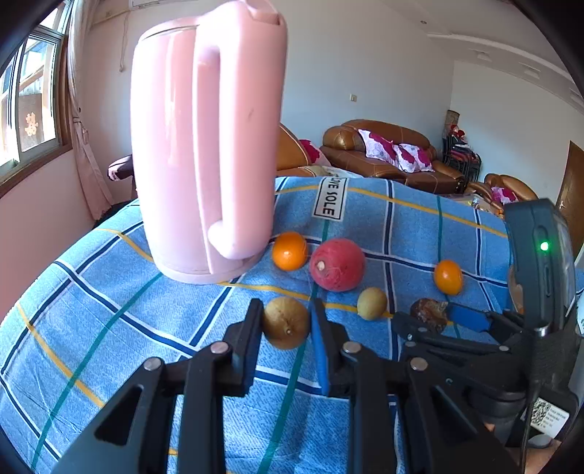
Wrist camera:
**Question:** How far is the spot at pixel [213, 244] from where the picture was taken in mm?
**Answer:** 162 mm

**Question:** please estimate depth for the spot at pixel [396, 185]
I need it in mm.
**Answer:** 275 mm

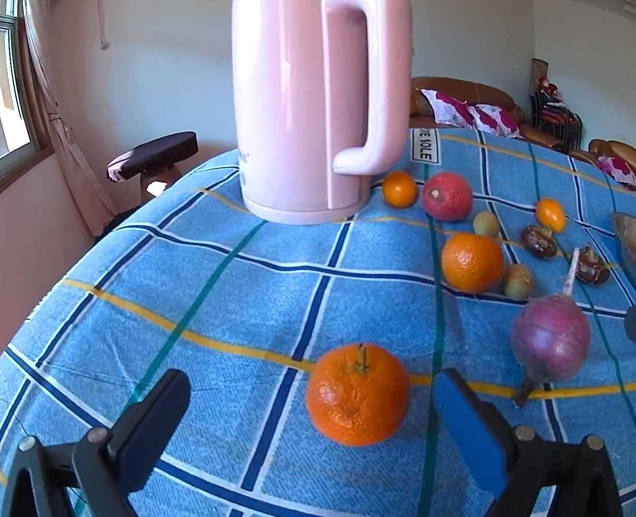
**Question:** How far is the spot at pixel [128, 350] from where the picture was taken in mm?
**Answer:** 143 mm

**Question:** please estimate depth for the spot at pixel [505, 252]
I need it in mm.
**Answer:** 224 mm

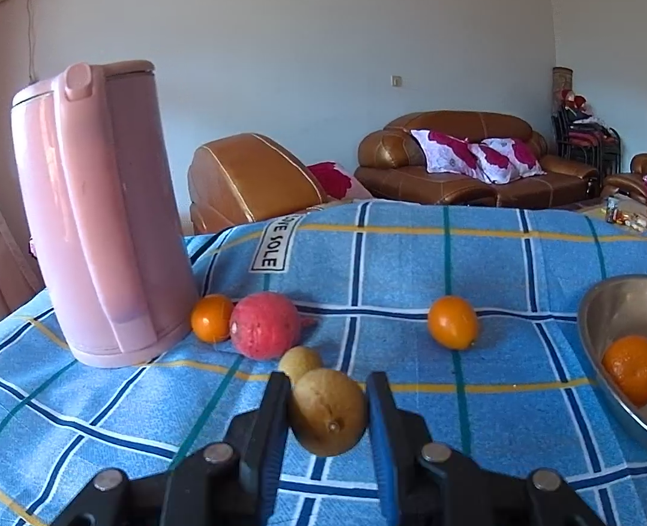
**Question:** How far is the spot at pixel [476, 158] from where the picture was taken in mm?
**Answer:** 2320 mm

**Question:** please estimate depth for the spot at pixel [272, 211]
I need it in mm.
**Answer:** 1121 mm

